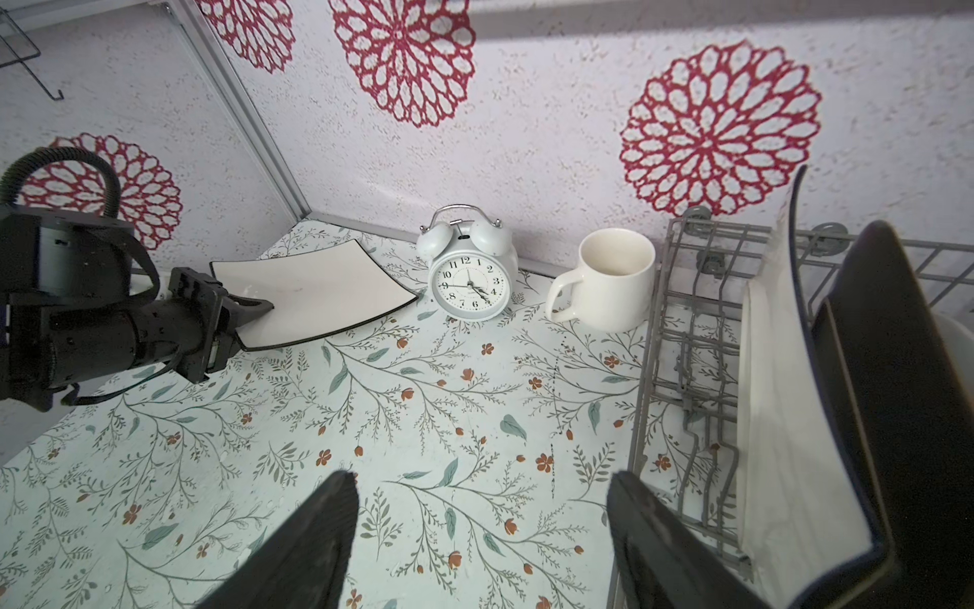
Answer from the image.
Question: Which vertical rule-of-thirds line is the outermost square plate @ 329,290 nearer to: right or left?
Answer: left

Question: If the robot shifts sideways to the camera's right, does it go away from or toward the dish rack @ 711,252?
Answer: toward

